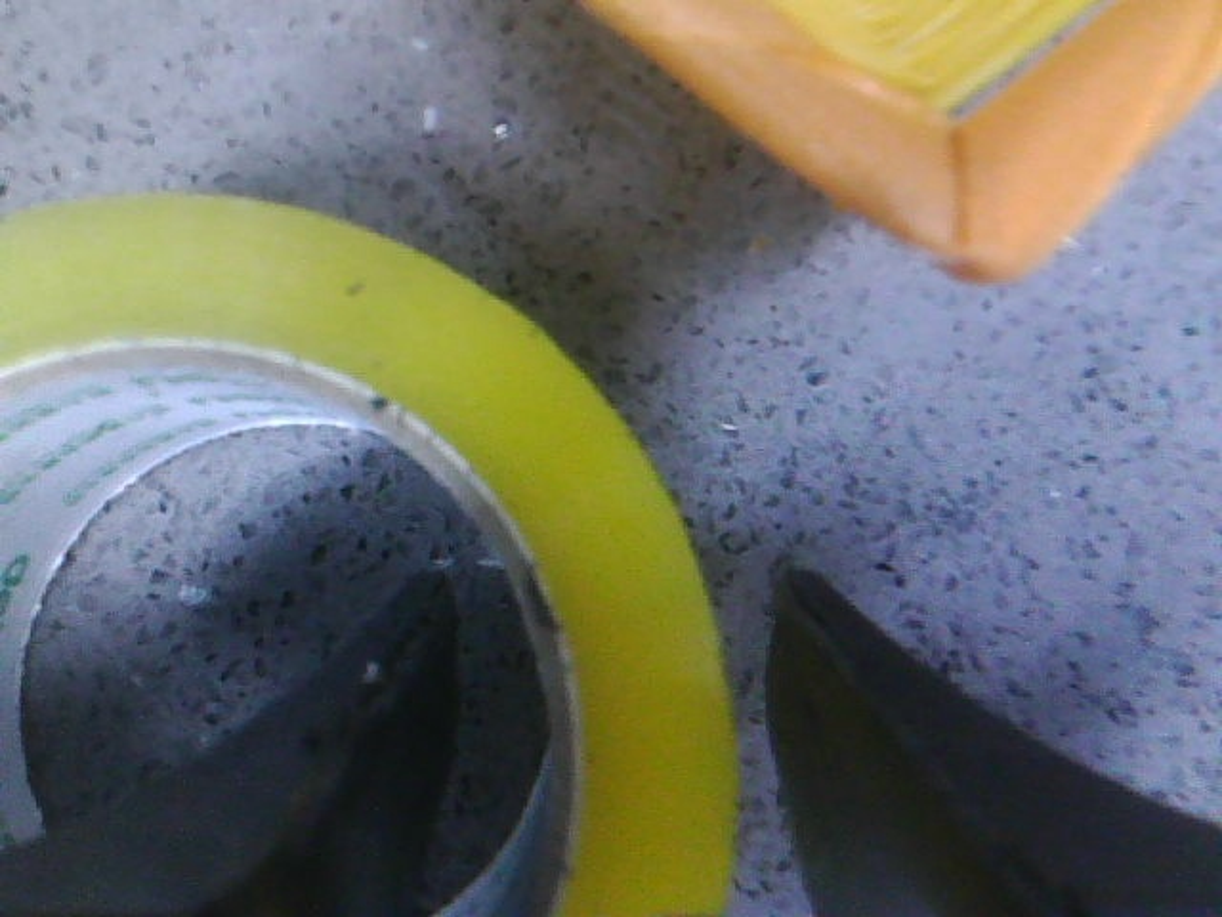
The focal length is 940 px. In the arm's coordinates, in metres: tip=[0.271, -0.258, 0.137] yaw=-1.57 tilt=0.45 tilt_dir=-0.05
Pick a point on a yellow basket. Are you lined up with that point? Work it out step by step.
Yellow basket: at (833, 81)
Spot straight below the gripper: (608, 687)
Offset right in the image ≈ 0.014 m
Offset up in the image ≈ 0.057 m
Image right, in the arm's axes = (cos(yaw), sin(yaw)) = (cos(-1.57), sin(-1.57)) = (0.001, -1.000)
Image up, in the arm's axes = (-sin(yaw), cos(yaw)) = (1.000, 0.001)
Move = offset right × image right + offset up × image up = 0.014 × (0.001, -1.000) + 0.057 × (1.000, 0.001) = (0.057, -0.014) m
New position = tip + move = (0.271, -0.258) + (0.057, -0.014) = (0.328, -0.272) m
Length of the move = √(0.057² + (-0.014)²) = 0.059 m
Lined up (within 0.02 m)? 0.059 ≥ 0.02, so no
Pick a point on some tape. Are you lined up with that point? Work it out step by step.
Tape: at (260, 281)
Spot straight below the gripper: (608, 687)
Offset right in the image ≈ -0.036 m
Offset up in the image ≈ 0.043 m
Image right, in the arm's axes = (cos(yaw), sin(yaw)) = (cos(-1.57), sin(-1.57)) = (0.001, -1.000)
Image up, in the arm's axes = (-sin(yaw), cos(yaw)) = (1.000, 0.001)
Move = offset right × image right + offset up × image up = -0.036 × (0.001, -1.000) + 0.043 × (1.000, 0.001) = (0.043, 0.036) m
New position = tip + move = (0.271, -0.258) + (0.043, 0.036) = (0.314, -0.222) m
Length of the move = √(0.043² + 0.036²) = 0.056 m
Lined up (within 0.02 m)? 0.056 ≥ 0.02, so no
